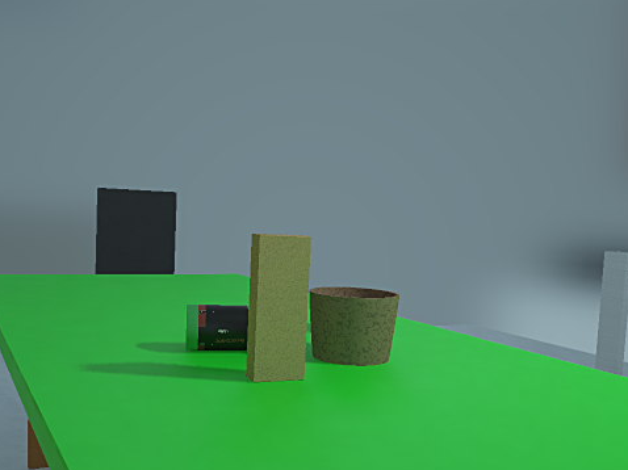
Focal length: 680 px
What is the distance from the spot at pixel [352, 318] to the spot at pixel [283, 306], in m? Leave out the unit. 0.130
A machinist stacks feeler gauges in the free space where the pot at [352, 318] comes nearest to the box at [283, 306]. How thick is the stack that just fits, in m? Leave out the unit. 0.073
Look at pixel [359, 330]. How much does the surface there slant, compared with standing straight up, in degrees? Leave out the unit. 6
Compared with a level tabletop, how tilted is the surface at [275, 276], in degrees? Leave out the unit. 90
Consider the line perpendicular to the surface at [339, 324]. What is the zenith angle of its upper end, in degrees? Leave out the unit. 84
